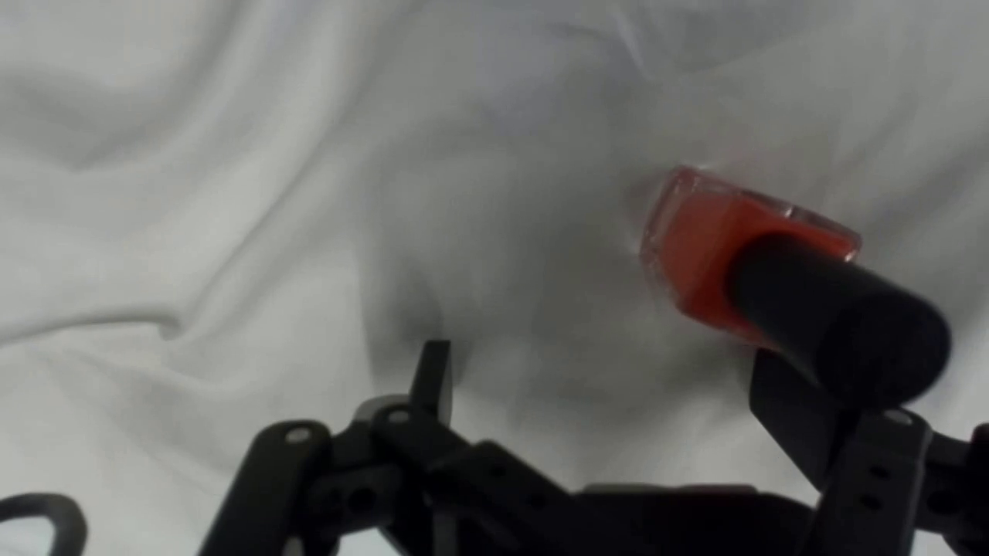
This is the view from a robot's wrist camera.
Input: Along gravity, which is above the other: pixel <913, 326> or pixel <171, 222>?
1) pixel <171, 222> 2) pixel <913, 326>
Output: 2) pixel <913, 326>
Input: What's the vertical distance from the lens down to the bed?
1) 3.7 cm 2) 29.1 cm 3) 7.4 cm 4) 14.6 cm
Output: 4) 14.6 cm
